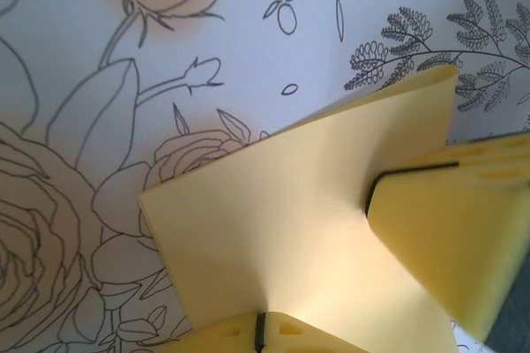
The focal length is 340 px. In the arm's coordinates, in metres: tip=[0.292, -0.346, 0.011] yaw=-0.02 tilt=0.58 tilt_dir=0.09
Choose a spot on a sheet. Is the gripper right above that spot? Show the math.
Sheet: at (291, 238)
Where the gripper would land: (257, 329)
Offset right in the image: about 0.010 m
Offset up in the image: about 0.025 m
Image right, in the arm's axes = (cos(yaw), sin(yaw)) = (cos(-0.02), sin(-0.02)) = (1.000, -0.020)
Image up, in the arm's axes = (-sin(yaw), cos(yaw)) = (0.020, 1.000)
Move = offset right * image right + offset up * image up = 0.010 * (1.000, -0.020) + 0.025 * (0.020, 1.000) = (0.011, 0.025) m
Goal = tip + move = (0.292, -0.346) + (0.011, 0.025) = (0.303, -0.321) m
Length of the move = sqrt(0.011^2 + 0.025^2) = 0.027 m
Lined up (within 0.02 m)? 0.027 >= 0.02, so no
